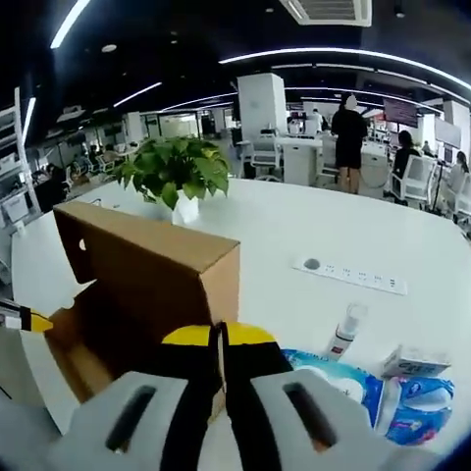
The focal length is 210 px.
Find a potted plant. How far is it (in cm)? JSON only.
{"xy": [175, 171], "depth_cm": 57.7}
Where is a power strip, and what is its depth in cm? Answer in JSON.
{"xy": [392, 285], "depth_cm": 33.2}
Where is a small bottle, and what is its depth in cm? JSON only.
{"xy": [345, 334], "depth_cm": 19.3}
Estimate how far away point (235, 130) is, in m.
5.177
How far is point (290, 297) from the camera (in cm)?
37.3
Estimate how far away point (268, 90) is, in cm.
429.7
